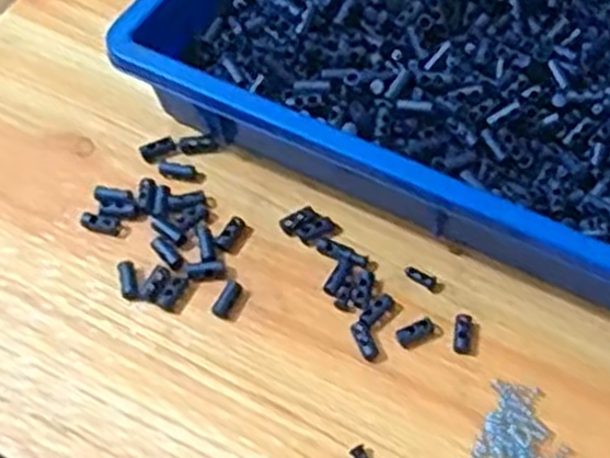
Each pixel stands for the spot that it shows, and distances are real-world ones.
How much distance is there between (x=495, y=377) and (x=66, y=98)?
28.5cm

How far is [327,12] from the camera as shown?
450 millimetres

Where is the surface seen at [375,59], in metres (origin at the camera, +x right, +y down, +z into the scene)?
(0.039, -0.085, 0.439)

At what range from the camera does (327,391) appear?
0.40 m

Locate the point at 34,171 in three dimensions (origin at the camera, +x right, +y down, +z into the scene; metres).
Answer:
(-0.137, -0.028, 0.478)

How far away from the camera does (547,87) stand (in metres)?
0.43

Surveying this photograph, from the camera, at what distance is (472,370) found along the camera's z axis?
1.288 feet

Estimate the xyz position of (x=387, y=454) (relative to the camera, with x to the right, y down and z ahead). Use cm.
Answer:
(3.9, 10.2, 37.5)

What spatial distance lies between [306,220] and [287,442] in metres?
0.11

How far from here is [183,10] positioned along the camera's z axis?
466 mm

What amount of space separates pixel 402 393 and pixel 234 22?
0.712ft

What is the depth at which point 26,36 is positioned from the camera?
21.00 inches

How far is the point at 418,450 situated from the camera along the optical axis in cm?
37.4

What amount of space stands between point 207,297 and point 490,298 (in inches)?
5.46

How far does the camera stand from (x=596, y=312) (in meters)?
0.41

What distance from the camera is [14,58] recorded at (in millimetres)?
521

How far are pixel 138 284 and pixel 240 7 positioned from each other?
0.16 meters
